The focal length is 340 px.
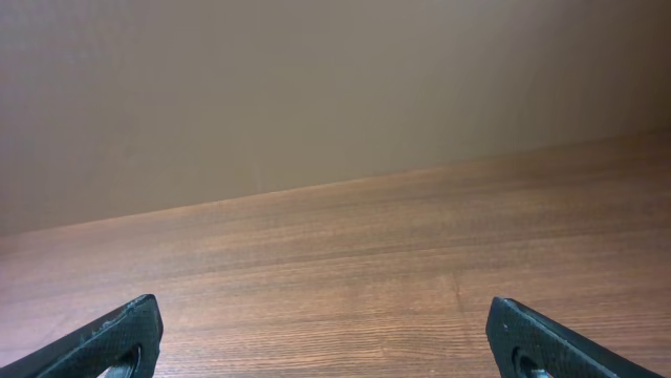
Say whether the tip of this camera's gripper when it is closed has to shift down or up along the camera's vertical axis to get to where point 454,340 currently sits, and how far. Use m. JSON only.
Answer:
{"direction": "down", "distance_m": 0.096}

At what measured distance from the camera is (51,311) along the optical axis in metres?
0.449

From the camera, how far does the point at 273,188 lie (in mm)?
646

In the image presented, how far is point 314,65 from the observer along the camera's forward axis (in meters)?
0.538

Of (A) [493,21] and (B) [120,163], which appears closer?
(A) [493,21]

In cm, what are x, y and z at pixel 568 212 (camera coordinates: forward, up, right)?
(41.6, -3.1, 29.2)

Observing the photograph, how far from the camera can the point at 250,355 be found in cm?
32.0

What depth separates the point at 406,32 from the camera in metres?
0.507

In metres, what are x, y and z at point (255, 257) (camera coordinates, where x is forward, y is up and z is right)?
(0.466, -0.096, -0.106)

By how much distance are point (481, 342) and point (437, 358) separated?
0.040 meters

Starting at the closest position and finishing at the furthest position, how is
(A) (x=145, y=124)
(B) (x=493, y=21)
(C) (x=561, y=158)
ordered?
(B) (x=493, y=21), (C) (x=561, y=158), (A) (x=145, y=124)

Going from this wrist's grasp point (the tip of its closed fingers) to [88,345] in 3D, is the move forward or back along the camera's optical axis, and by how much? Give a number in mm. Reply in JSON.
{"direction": "back", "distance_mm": 29}

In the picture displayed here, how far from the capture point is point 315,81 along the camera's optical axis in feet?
1.802

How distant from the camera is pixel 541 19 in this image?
0.487 meters

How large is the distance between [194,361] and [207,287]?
0.114 metres

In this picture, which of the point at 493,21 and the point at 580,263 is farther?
the point at 493,21

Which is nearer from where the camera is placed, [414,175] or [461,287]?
[461,287]

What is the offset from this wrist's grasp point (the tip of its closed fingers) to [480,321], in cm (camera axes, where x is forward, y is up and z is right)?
(20.8, -8.5, 13.3)

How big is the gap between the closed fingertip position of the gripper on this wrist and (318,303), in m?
0.283

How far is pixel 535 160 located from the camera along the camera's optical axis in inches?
21.84

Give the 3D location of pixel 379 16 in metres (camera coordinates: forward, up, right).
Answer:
(0.499, 0.253, 0.069)

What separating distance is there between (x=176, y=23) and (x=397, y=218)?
44.9 cm

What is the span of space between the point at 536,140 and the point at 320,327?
480 mm

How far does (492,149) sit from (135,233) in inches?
25.63

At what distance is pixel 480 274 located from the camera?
35.4 centimetres

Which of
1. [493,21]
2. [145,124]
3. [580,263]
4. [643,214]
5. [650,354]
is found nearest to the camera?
[650,354]

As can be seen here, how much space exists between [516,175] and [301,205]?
1.128ft
